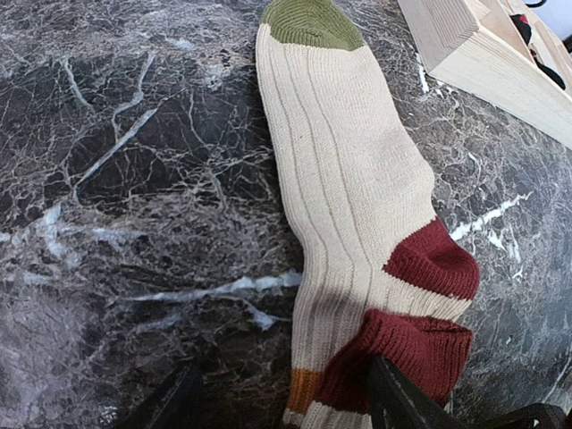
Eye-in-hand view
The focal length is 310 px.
What's the distance from my viewpoint to the spot at pixel (359, 284)?
A. 0.052 metres B. 0.239 metres C. 0.111 metres
Answer: C
I'd like the distance from the camera to the spot at pixel (152, 225).
A. 0.064 metres B. 0.105 metres
Answer: B
Determine the distance from the spot at pixel (359, 284) to the spot at pixel (498, 314).
A. 0.116 metres B. 0.069 metres C. 0.041 metres
Answer: A
Could you tell me how far apart the spot at pixel (152, 225) and the spot at pixel (241, 264) really are?
A. 0.120 metres B. 0.080 metres C. 0.036 metres D. 0.054 metres
Answer: C
